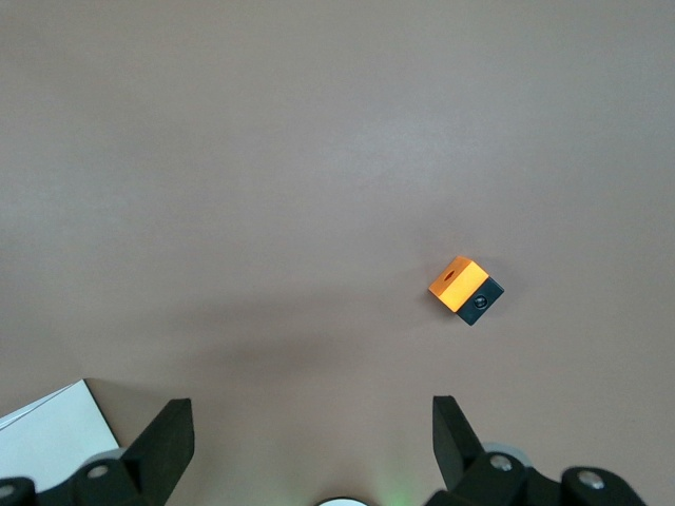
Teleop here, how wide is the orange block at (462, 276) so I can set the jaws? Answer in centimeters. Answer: 7.0 cm.
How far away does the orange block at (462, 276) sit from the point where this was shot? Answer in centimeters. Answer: 56.8 cm.
